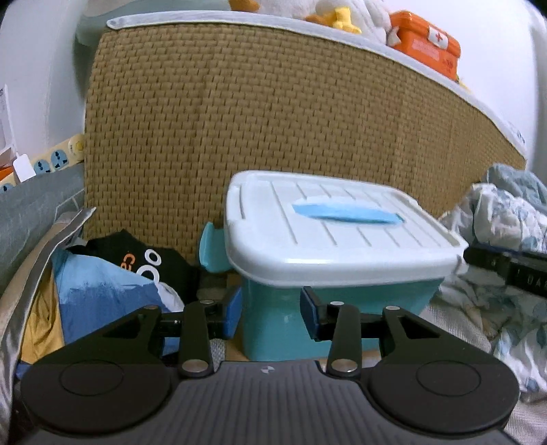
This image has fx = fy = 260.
**is the spot at (284, 269) more distant from the lens than the power strip at pixel (55, 161)
Options: No | Yes**
No

**is the white lid at pixel (342, 246) more distant from the lens than the flat blue handle at pixel (345, 213)
Options: No | Yes**
No

**is the spot at (442, 246) more distant from the lens than the spot at (142, 85)
Options: Yes | No**
No

